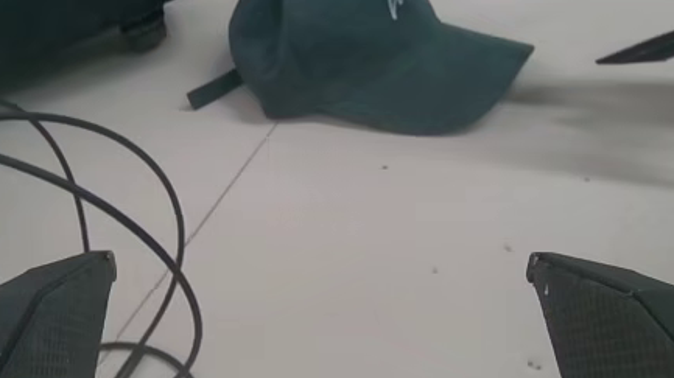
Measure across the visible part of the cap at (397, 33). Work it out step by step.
True size ≈ 25.1 cm
Endpoints: (233, 14), (533, 50)
Apparent size = √((533 - 233)² + (50 - 14)²) = 302 px
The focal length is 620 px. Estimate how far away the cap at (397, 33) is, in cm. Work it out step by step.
Depth = focal length × true size / apparent size = 620 × 25.1 / 302 = 51.5 cm
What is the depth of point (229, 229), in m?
0.406
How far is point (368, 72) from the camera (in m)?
0.480
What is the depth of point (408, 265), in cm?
35.4
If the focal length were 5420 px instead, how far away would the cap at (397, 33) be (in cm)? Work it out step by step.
Depth = focal length × true size / apparent size = 5420 × 25.1 / 302 = 450.5 cm
